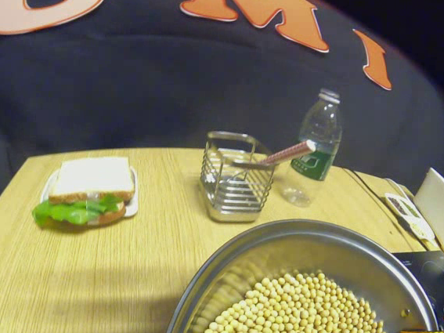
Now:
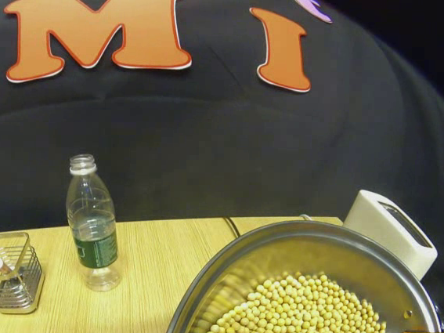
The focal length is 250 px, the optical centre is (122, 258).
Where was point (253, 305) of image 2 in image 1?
[251, 302]
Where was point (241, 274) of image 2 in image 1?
[239, 272]
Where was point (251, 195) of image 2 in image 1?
hidden
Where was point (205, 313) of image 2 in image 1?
[204, 311]
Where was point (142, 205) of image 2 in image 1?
hidden
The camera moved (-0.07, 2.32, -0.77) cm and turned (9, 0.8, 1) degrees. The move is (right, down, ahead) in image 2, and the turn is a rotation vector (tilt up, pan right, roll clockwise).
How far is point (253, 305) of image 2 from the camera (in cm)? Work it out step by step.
In image 1: (251, 302)
Lens distortion: too large to triangulate
Estimated depth ≈ 19.8 cm
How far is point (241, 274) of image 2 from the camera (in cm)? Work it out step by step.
In image 1: (239, 272)
Lens distortion: too large to triangulate
Estimated depth ≈ 18.8 cm
